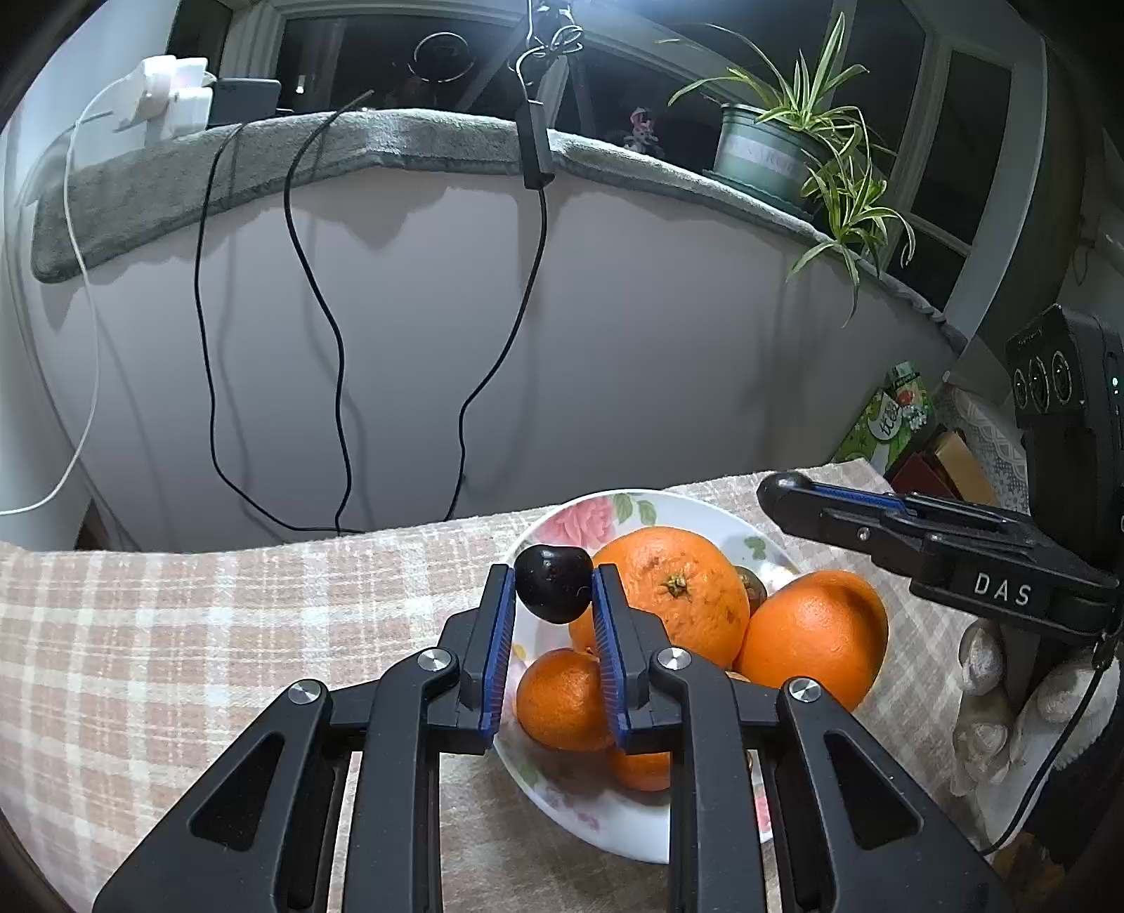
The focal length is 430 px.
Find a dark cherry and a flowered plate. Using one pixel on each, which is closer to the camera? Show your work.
Dark cherry: at (553, 585), depth ≈ 11.6 cm
Flowered plate: at (598, 503), depth ≈ 21.1 cm
Comparison: 11.6 < 21.1
Closer: dark cherry
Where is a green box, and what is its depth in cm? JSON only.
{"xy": [893, 422], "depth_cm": 61.8}
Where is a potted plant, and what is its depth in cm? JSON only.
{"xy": [773, 152], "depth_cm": 34.0}
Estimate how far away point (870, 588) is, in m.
0.14
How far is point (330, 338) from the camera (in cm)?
29.8
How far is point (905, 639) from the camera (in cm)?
21.9
